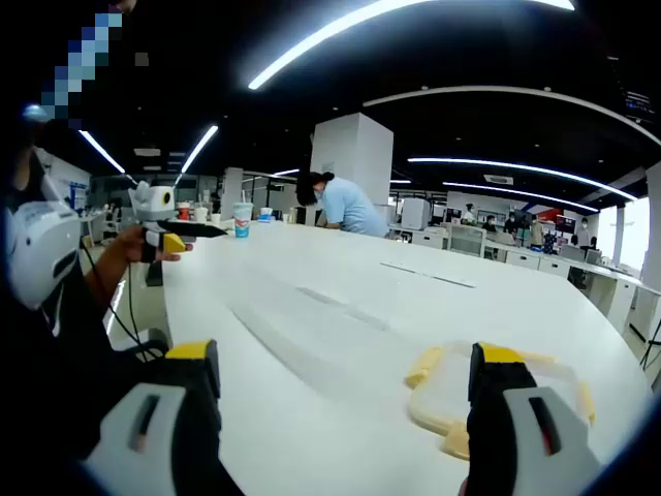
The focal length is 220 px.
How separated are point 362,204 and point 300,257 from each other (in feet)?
4.087

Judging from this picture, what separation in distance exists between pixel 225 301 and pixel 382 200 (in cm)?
370.2

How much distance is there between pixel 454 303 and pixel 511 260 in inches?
82.07

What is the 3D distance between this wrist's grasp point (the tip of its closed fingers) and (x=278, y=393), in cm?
9.3

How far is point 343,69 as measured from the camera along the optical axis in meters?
2.044

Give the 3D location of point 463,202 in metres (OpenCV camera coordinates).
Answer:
(3.401, -1.368, 5.334)

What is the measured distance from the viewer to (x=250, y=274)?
1.457 feet

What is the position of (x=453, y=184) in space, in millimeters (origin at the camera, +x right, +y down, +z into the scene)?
(3019, -1788, 5134)

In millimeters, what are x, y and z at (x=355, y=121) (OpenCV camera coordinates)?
(224, -2072, 3050)

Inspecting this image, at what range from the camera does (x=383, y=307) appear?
0.345 metres

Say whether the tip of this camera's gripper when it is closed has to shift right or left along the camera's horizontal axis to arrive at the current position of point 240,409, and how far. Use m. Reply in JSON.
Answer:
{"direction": "left", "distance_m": 0.089}

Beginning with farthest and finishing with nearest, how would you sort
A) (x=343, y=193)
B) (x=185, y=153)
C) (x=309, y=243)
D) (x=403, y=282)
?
(x=185, y=153) > (x=343, y=193) > (x=309, y=243) > (x=403, y=282)

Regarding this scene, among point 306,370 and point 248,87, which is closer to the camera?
point 306,370

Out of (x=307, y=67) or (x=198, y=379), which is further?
(x=307, y=67)

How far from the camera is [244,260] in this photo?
550mm

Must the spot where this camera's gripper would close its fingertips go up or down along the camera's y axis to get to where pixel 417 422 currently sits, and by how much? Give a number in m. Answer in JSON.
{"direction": "down", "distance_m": 0.077}

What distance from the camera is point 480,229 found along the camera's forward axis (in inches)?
77.88

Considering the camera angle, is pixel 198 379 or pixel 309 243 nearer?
pixel 198 379

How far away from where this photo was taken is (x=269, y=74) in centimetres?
196.2

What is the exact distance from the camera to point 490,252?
7.945 feet

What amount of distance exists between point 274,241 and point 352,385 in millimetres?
811

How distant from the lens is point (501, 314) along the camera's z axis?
312mm

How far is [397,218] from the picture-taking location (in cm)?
309.9

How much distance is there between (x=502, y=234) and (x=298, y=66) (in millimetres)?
3540

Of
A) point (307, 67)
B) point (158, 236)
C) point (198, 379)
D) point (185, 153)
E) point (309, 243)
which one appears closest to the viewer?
point (198, 379)

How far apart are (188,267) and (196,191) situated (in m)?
6.331

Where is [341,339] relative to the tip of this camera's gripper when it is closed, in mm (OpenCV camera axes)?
(-12, 50, 117)
